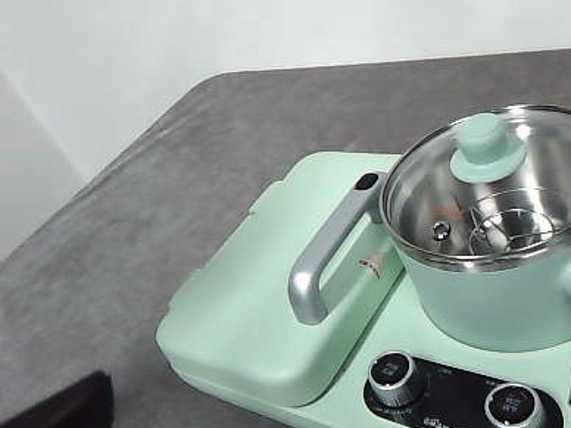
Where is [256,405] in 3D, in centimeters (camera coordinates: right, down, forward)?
(-2.1, 14.4, 49.8)

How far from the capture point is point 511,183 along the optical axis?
0.418 metres

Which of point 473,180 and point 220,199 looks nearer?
point 473,180

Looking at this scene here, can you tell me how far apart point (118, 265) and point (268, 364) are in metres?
0.397

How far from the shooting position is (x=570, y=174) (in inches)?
17.10

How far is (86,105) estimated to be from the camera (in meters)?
1.458

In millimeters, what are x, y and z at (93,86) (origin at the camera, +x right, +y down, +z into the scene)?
(-386, -259, 1393)

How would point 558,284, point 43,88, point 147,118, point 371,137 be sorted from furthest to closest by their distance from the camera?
point 43,88, point 147,118, point 371,137, point 558,284

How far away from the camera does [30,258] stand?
0.920m

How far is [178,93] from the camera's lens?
4.125 ft

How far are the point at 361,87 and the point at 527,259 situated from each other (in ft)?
1.926

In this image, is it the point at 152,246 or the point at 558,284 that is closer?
the point at 558,284

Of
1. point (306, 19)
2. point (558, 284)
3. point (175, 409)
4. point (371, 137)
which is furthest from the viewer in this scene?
point (306, 19)

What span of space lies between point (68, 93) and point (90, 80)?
10.7 cm

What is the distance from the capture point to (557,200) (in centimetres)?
43.1

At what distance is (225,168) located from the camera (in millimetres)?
899

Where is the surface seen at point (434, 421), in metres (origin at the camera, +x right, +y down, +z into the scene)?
(0.095, 0.132, 0.412)

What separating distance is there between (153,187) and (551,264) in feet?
2.160

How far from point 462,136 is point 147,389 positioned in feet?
1.278

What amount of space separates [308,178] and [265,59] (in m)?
0.500

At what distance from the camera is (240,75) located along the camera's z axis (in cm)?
112.7

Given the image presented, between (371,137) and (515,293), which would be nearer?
(515,293)

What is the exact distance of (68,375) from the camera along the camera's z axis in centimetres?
69.4
